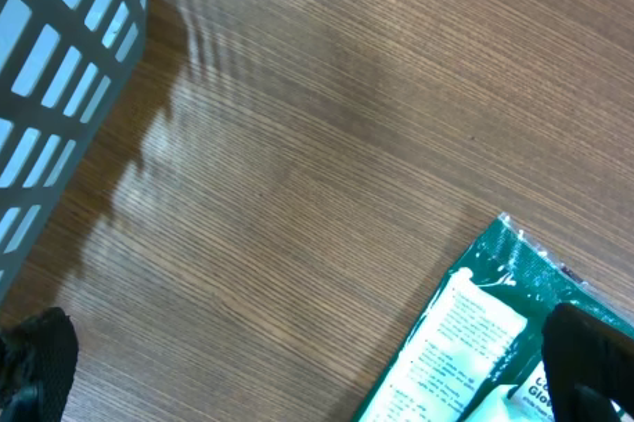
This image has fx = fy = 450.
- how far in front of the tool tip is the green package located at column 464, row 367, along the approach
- ~11.9 centimeters.
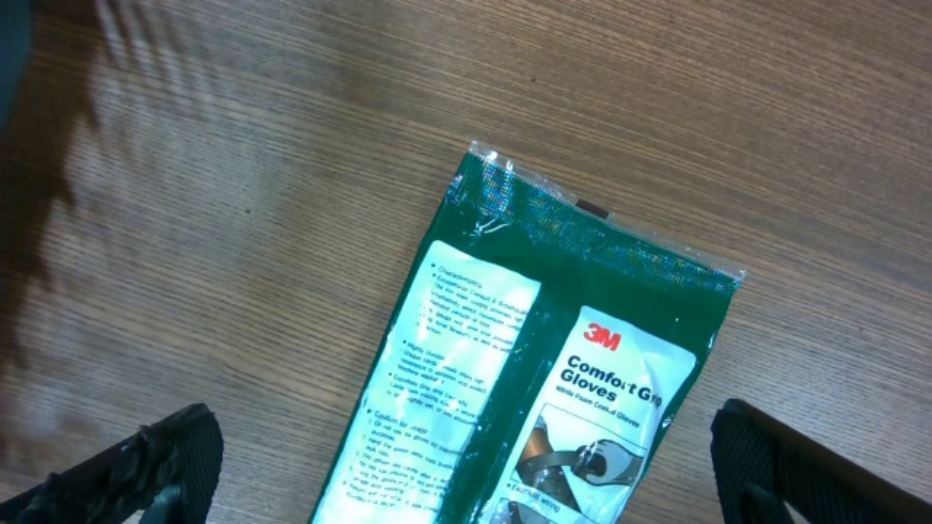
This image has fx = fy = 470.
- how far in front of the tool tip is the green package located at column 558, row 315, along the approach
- ~10.7 centimeters.
